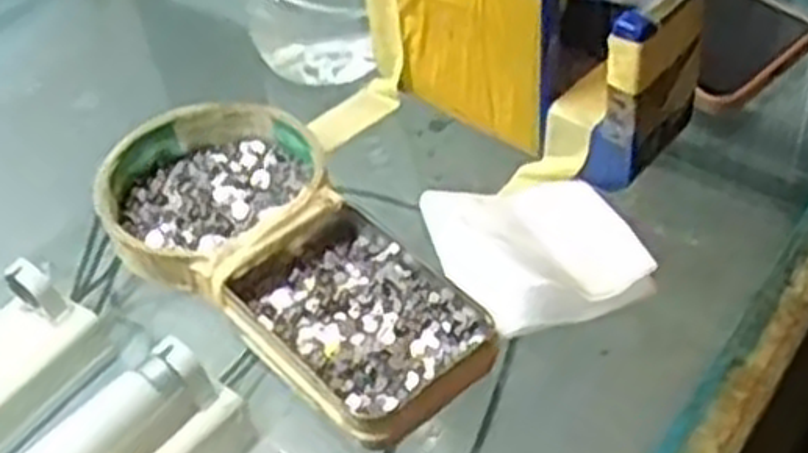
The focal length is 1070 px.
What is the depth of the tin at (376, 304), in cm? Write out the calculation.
Edges: (262, 241), (449, 404)
Real size ≈ 8.6 cm
Apparent size = √((449 − 262)² + (404 − 241)²) = 248 px
Depth = focal length × real size / apparent size = 1070 × 8.6 / 248 = 37.1 cm
